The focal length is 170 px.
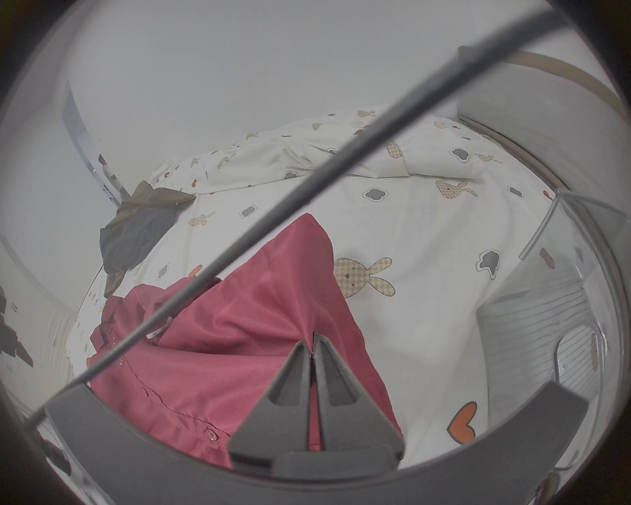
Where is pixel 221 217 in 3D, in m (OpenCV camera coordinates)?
(-0.246, -0.093, 0.407)

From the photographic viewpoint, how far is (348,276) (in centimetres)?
20.9

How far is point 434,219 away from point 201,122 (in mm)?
1268

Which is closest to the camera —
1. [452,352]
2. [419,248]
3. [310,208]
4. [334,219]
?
[452,352]

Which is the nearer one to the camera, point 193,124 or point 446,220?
point 446,220

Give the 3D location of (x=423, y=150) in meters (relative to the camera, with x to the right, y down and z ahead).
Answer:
(0.218, -0.206, 0.274)

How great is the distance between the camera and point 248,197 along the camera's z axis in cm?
43.4

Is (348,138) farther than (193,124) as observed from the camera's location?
No

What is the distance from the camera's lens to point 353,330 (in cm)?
14.3

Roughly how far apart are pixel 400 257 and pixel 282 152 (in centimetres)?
39.7

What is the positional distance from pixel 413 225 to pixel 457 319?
146mm

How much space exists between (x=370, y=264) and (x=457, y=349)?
0.139m

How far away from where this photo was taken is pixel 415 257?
20.0 centimetres

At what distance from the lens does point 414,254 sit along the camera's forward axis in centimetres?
20.3

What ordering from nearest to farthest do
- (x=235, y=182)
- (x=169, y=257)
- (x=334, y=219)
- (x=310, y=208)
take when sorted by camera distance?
(x=334, y=219) < (x=310, y=208) < (x=169, y=257) < (x=235, y=182)

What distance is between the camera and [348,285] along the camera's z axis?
0.201 metres

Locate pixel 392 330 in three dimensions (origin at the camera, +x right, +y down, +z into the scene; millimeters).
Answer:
(79, 79, 155)

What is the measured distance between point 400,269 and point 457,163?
0.861ft

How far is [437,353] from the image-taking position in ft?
0.415

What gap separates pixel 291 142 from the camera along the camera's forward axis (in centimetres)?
40.2

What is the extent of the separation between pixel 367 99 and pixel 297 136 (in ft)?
1.434

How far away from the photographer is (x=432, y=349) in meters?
0.131

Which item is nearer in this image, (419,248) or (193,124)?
(419,248)
